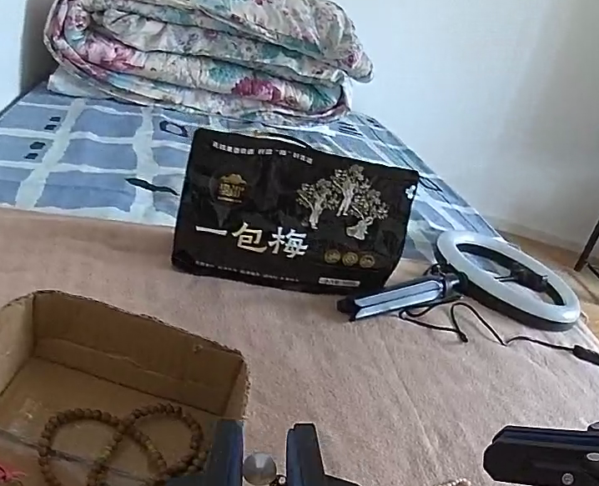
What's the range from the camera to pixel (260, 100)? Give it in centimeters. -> 115.7 cm
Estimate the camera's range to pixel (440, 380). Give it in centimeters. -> 48.4 cm
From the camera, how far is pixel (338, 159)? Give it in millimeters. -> 495 mm
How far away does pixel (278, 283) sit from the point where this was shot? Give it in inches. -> 21.4 in
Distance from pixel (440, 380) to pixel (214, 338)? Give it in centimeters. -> 22.6 cm
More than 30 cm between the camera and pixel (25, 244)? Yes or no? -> Yes
